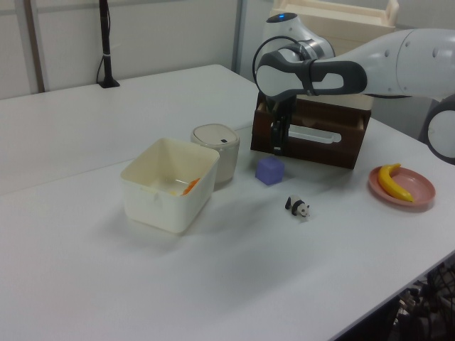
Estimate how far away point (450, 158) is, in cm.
61.0
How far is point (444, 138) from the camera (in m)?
0.598
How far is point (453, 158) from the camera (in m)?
0.605
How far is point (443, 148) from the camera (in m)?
0.607
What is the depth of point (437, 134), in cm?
60.8
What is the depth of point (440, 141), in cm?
60.6
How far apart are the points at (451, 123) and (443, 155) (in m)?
0.050
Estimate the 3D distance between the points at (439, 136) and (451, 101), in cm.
5.0
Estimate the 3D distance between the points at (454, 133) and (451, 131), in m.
0.005
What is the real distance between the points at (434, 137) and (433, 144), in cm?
1.3
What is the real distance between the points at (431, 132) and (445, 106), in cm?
4.0
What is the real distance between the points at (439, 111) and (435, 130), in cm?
2.8
